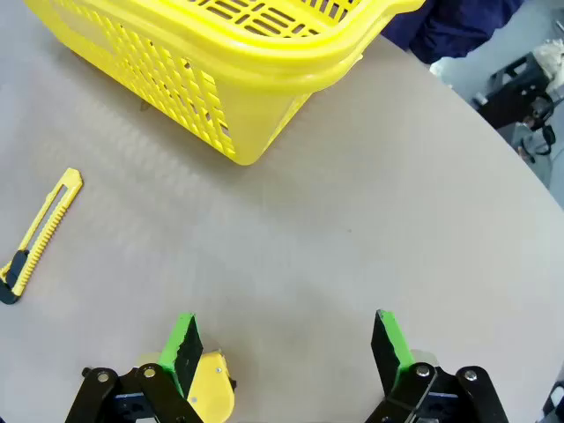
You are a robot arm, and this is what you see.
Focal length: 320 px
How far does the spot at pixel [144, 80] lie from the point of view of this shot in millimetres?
191 millimetres
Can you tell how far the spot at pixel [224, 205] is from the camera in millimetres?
258 millimetres
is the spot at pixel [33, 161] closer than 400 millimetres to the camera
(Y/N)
Y
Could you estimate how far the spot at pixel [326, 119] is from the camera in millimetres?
286 millimetres
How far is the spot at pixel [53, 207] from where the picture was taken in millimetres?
231 millimetres
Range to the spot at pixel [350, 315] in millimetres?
255 millimetres
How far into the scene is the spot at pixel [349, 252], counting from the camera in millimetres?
265 millimetres
